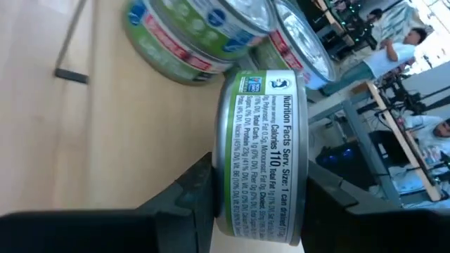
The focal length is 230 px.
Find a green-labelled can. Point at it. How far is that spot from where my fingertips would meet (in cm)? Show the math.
Where the fingertips would meet: at (246, 166), depth ≈ 10.9 cm
Green-labelled can: at (261, 158), depth ≈ 7.9 cm
Ahead = object depth - fingertip depth = 7.9 - 10.9 = -3.0 cm
Right of the fingertips ≈ 0.3 cm
Down from the fingertips ≈ -0.8 cm
Distance = √(ahead² + right² + down²) = √((-3.0)² + 0.3² + (-0.8)²) = 3.1 cm
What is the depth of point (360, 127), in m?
2.42
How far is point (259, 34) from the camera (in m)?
0.13
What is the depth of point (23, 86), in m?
0.22
